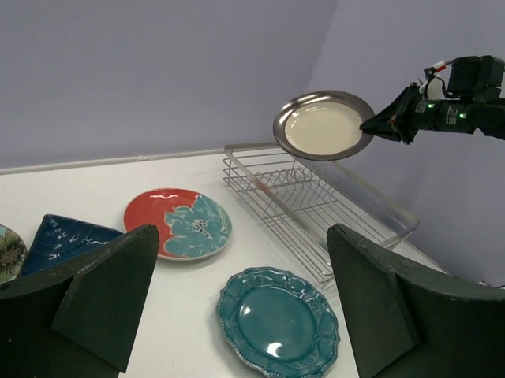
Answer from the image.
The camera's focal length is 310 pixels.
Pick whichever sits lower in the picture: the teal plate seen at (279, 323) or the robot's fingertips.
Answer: the teal plate seen at (279, 323)
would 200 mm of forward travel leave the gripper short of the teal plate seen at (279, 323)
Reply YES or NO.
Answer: NO
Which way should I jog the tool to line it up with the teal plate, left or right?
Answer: right
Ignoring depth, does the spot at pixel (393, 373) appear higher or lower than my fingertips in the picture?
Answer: lower
